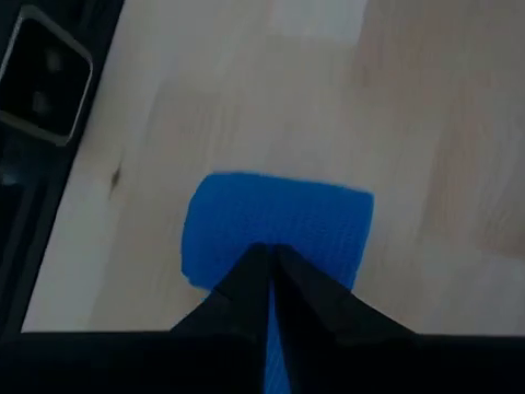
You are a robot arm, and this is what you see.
how far to strafe and how far to raise or lower to aim at the bright blue roll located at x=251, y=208
[metres]

0.005 m to the left and 0.009 m up

What is the depth gap between the gripper fingertips and the bright blue roll, along the approach direction only? [metres]

0.019 m

